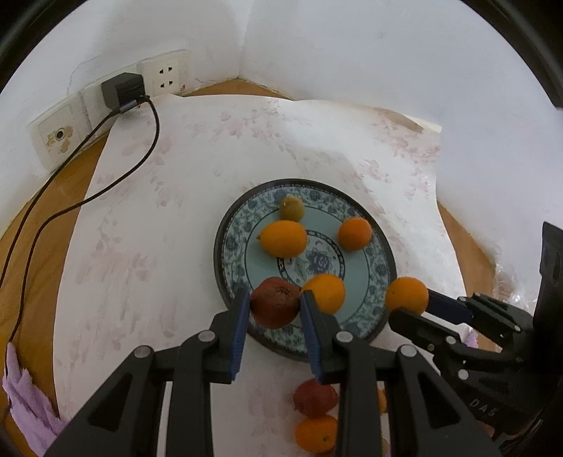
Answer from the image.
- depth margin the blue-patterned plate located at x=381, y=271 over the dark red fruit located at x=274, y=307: 86 millimeters
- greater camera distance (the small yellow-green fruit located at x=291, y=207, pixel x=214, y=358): The small yellow-green fruit located at x=291, y=207
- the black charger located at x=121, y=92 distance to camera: 154 millimeters
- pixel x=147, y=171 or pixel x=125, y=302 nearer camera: Pixel x=125, y=302
